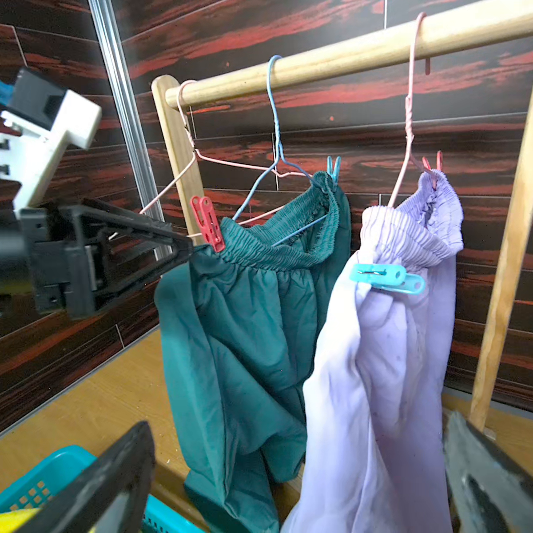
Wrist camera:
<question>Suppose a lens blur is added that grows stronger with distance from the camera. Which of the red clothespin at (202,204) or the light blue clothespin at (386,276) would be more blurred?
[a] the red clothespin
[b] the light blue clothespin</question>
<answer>[a] the red clothespin</answer>
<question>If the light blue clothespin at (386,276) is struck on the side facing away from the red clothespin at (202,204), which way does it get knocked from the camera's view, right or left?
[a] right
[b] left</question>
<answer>[b] left</answer>
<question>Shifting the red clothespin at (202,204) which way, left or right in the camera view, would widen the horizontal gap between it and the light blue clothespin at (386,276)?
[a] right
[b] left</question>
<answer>[b] left</answer>
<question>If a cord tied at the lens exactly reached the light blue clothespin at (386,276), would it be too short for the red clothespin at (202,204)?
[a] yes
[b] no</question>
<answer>[a] yes</answer>
